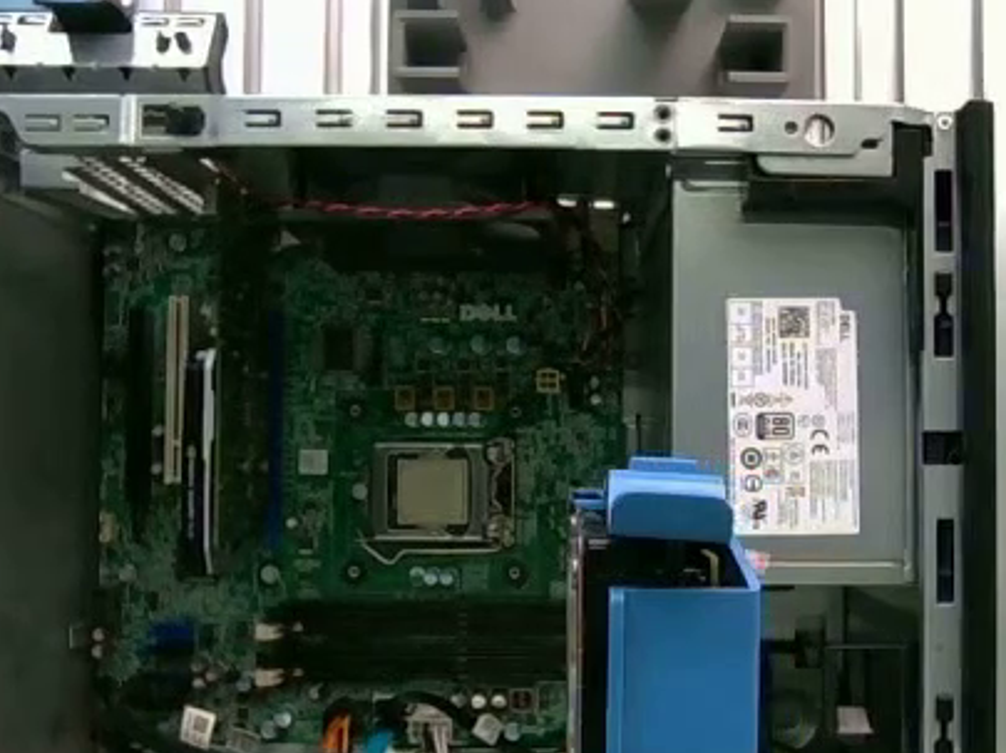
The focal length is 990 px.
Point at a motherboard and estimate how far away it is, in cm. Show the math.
Location: (351, 441)
Edges: (102, 476), (574, 488)
Span in pixels = sqrt((574 - 102)**2 + (488 - 476)**2) = 472 px
Physical span ~ 21.9 cm
Distance = focal length * physical span / span in pixels = 990 * 21.9 / 472 = 45.9 cm
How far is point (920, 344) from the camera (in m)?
0.315
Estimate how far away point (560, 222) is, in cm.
33.8
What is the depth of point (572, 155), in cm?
31.4
